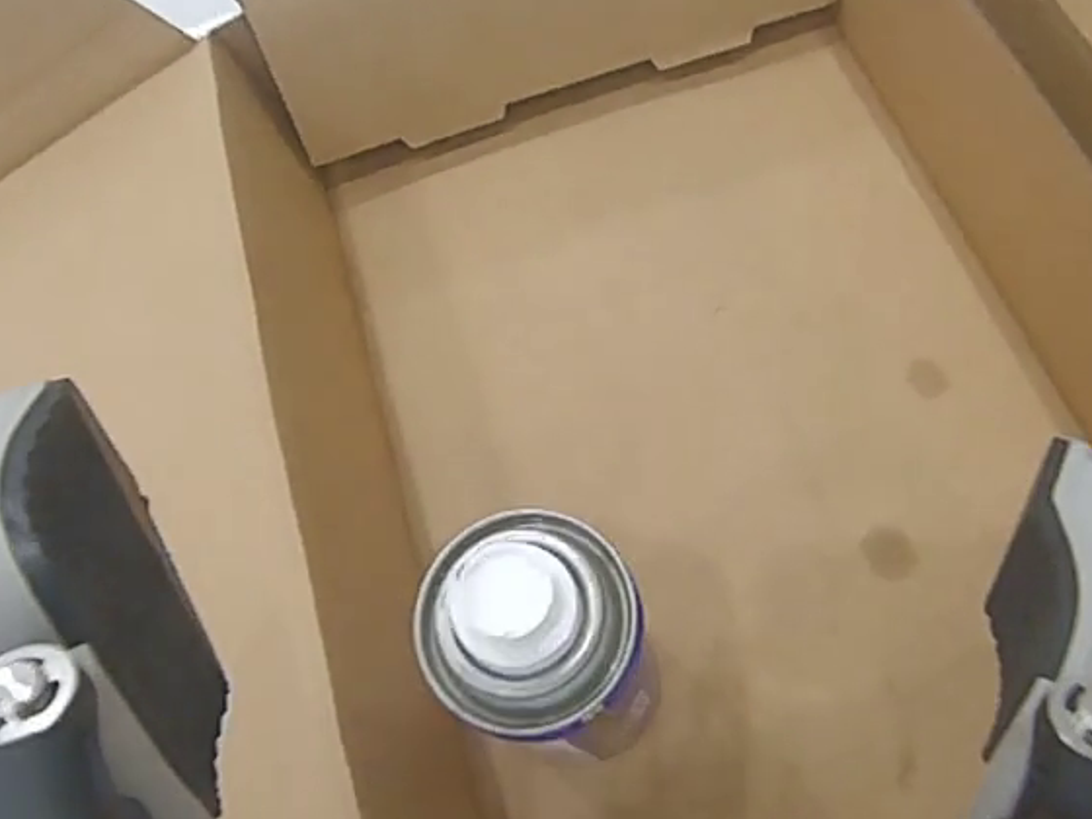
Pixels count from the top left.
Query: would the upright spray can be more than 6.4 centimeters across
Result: No
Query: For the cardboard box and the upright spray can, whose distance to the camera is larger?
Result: The cardboard box
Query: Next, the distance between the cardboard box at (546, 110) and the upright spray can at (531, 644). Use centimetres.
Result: About 23.6 centimeters
